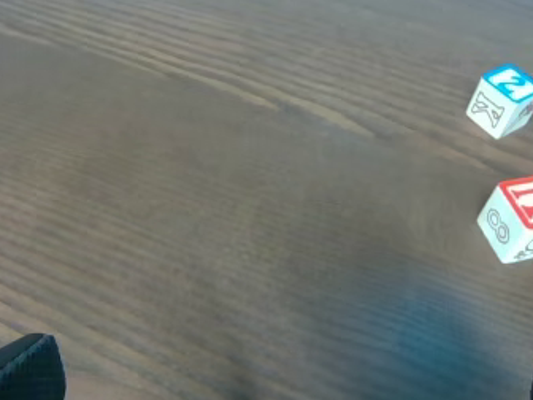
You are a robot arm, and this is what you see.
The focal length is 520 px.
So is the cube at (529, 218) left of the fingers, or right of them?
Right

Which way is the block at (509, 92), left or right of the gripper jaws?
Right

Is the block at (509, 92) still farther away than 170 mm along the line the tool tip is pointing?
Yes

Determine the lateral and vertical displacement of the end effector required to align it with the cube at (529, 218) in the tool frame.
11.3 cm right and 5.1 cm down

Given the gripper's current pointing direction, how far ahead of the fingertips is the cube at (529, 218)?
About 14.2 cm

